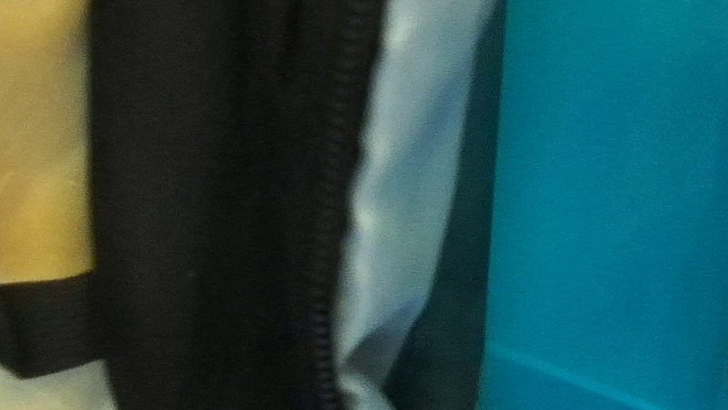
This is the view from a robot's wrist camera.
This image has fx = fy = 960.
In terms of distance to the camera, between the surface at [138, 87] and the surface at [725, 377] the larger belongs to the surface at [138, 87].
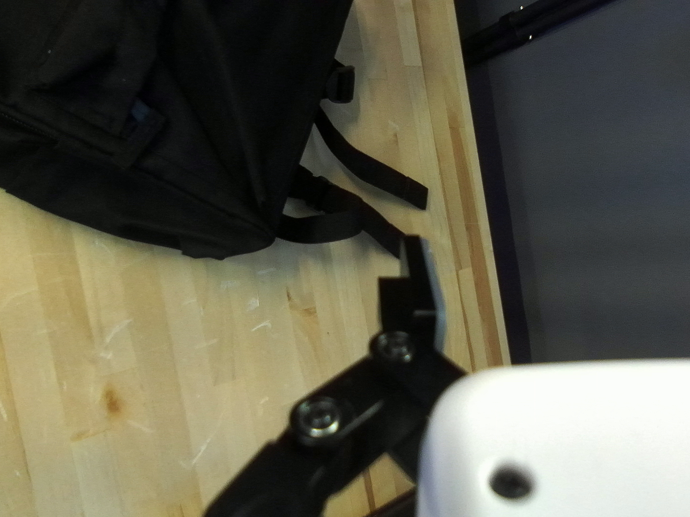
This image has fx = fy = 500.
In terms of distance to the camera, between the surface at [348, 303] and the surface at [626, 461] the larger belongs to the surface at [348, 303].
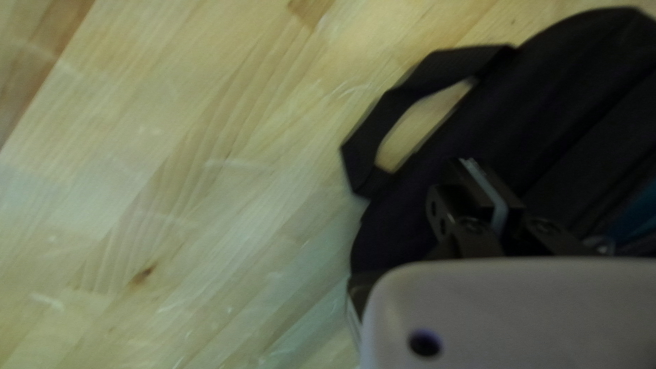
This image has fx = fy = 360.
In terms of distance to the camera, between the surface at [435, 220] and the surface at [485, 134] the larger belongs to the surface at [485, 134].
